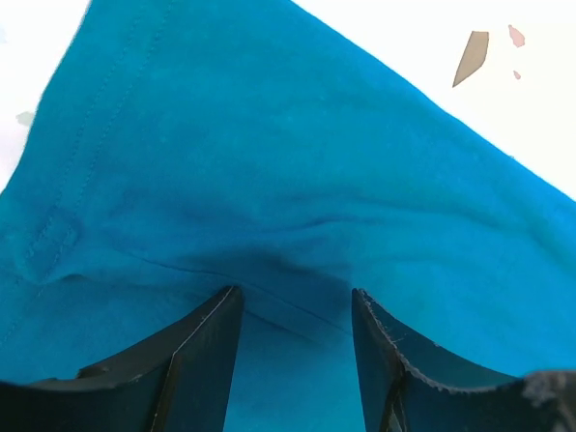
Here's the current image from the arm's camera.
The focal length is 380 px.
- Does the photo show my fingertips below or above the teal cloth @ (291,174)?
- Below.
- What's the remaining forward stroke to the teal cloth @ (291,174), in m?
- 0.036m.
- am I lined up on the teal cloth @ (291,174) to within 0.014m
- Nope.
